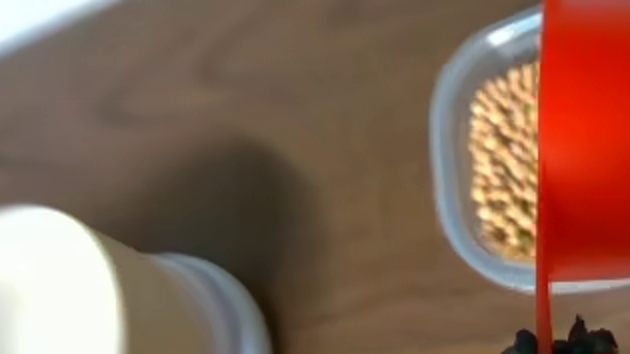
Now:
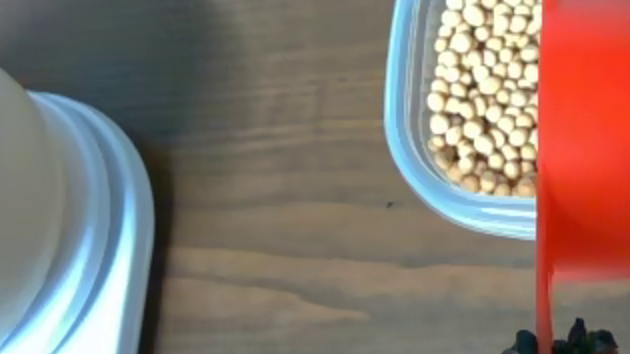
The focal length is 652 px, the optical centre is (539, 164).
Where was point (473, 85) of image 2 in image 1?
[506, 173]
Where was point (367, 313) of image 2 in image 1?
out of view
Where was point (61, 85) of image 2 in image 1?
[177, 246]
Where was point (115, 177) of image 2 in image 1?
[231, 314]
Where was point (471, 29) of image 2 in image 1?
[496, 128]
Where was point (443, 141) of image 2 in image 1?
[491, 225]
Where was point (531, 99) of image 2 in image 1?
hidden
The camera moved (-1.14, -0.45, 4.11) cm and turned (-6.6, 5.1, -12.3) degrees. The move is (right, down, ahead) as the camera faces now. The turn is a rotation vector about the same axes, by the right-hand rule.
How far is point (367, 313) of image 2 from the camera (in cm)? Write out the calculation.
Same point in image 1: out of view, so can't triangulate
Depth ≈ 27.2 cm
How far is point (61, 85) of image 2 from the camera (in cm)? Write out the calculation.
Same point in image 1: (177, 246)
Lens distortion: too large to triangulate
Depth ≈ 33.4 cm
